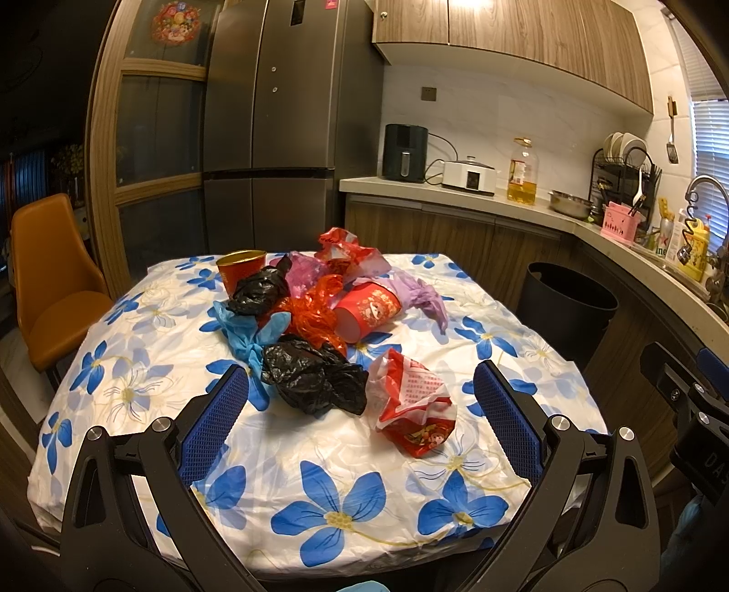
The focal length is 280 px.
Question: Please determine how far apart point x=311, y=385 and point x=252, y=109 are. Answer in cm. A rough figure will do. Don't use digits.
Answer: one hundred sixteen centimetres

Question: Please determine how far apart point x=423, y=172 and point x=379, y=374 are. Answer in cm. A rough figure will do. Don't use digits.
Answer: one hundred twenty-nine centimetres

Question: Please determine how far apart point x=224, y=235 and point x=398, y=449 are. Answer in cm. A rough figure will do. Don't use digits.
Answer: one hundred twenty-eight centimetres

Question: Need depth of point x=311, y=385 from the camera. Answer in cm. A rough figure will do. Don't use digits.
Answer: twenty-two centimetres

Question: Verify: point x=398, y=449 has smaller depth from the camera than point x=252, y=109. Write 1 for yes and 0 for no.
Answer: 1

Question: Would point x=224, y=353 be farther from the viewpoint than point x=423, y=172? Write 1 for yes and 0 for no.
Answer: 0

